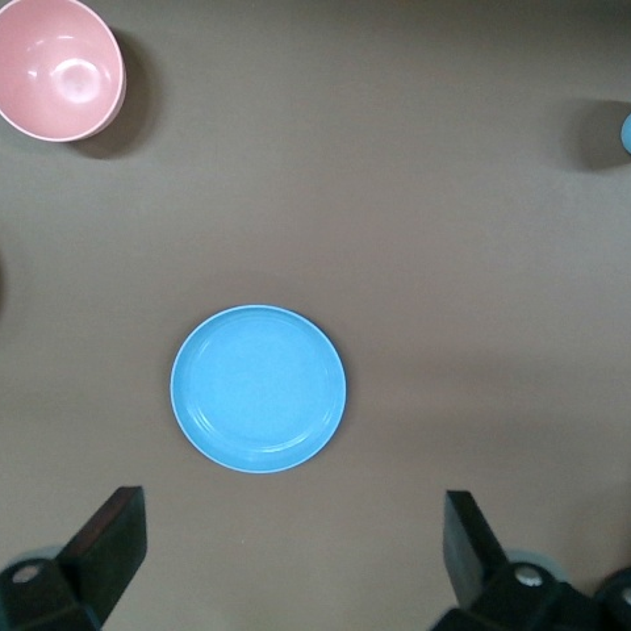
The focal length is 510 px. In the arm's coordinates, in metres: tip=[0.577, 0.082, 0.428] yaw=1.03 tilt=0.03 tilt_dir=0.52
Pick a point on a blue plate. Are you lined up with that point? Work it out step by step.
Blue plate: pixel (258, 375)
Spot straight below the gripper: (311, 321)
Gap right in the picture ≈ -0.064 m
Gap up in the picture ≈ -0.063 m
Picture right, in the arm's axes = (cos(yaw), sin(yaw)) = (cos(1.03), sin(1.03)) = (0.515, 0.857)
Picture up, in the arm's axes = (-sin(yaw), cos(yaw)) = (-0.857, 0.515)
Move = gap right × picture right + gap up × picture up = -0.064 × (0.515, 0.857) + (-0.063) × (-0.857, 0.515) = (0.021, -0.087) m
Goal = tip + move = (0.577, 0.082) + (0.021, -0.087) = (0.598, -0.005) m
Length of the move = √(0.021² + (-0.087)²) = 0.089 m
Lined up (within 0.02 m)? 0.089 ≥ 0.02, so no
